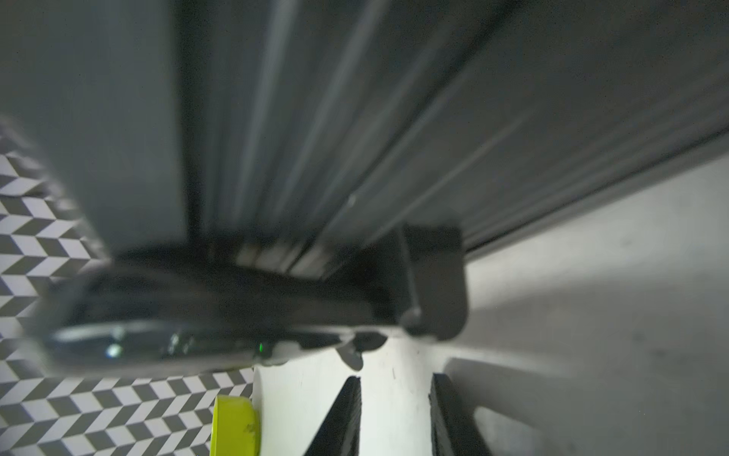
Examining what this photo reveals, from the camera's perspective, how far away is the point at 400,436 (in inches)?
4.45

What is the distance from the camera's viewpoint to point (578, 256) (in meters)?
0.062

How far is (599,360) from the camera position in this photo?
0.059 m

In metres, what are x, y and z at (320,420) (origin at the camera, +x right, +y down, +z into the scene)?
(-0.014, 0.049, 0.072)

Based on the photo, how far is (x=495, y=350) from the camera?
80 millimetres

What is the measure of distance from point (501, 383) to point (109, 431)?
22.83 inches

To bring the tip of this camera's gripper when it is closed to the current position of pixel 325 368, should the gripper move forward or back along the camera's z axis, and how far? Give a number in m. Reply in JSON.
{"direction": "forward", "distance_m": 0.100}

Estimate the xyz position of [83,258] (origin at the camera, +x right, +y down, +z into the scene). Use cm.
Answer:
(-46.4, 3.7, 41.0)

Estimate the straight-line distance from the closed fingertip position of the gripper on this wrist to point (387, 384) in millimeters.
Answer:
33

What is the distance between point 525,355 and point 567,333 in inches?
0.54

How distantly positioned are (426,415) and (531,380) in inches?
1.90

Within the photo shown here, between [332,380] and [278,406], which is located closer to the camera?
[332,380]

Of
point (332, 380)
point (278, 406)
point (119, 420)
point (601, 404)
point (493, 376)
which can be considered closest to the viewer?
point (601, 404)

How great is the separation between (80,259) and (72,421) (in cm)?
21.9

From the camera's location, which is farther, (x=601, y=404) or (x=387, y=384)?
(x=387, y=384)

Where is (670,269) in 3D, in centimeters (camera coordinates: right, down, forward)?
(5.9, 0.6, 5.0)

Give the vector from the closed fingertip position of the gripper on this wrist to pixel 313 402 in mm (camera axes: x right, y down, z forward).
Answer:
(-53, 77, 114)

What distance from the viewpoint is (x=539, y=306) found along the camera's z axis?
0.070 m

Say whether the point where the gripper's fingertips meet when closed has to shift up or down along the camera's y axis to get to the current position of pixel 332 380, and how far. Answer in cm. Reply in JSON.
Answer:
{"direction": "down", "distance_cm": 4.7}

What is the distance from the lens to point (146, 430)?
405 mm

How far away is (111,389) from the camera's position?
15.33 inches

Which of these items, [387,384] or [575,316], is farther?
[387,384]

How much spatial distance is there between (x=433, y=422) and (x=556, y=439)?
3.2 centimetres

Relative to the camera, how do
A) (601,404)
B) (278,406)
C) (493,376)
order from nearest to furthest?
(601,404) → (493,376) → (278,406)

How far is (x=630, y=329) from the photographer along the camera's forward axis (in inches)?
2.14

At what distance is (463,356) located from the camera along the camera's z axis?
3.51 inches
